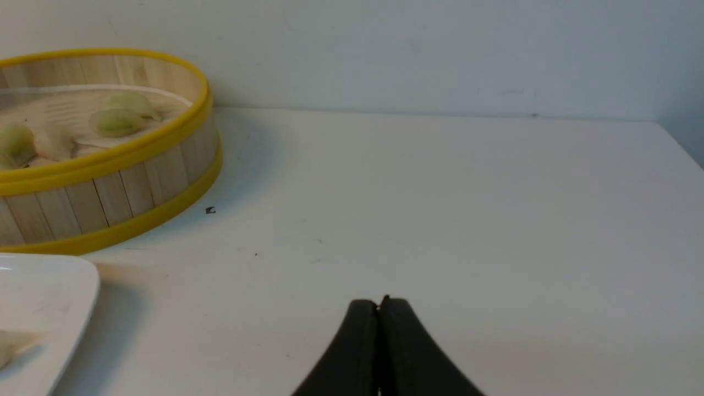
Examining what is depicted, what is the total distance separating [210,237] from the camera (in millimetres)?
378

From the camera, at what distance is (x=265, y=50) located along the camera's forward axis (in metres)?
0.529

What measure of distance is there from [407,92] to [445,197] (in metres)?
0.170

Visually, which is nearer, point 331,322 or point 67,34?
point 331,322

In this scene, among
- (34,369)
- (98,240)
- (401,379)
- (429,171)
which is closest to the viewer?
(401,379)

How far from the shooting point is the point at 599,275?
0.351 m

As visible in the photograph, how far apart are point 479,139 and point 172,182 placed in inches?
11.81

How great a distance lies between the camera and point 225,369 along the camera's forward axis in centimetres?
28.3

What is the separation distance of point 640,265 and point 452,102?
0.267 metres

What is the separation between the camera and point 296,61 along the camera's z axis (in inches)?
21.03

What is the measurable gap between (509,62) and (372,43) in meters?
0.143

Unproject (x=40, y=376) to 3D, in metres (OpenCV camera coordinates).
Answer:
(-0.173, 0.091, 0.269)

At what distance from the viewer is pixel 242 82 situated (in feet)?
1.815

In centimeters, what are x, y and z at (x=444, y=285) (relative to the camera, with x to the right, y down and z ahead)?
(5.6, 5.4, 34.0)

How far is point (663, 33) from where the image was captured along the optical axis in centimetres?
49.0

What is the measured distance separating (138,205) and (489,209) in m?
0.273

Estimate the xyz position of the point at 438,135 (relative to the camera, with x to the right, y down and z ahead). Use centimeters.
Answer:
(7.9, -7.4, 51.9)

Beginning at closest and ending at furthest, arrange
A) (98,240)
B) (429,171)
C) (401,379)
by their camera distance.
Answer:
(401,379) → (98,240) → (429,171)

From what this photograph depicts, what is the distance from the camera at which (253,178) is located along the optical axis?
0.447m

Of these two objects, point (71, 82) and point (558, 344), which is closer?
point (558, 344)

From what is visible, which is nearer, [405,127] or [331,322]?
[331,322]

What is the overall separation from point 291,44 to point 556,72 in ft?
0.914

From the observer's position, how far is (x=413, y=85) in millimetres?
541
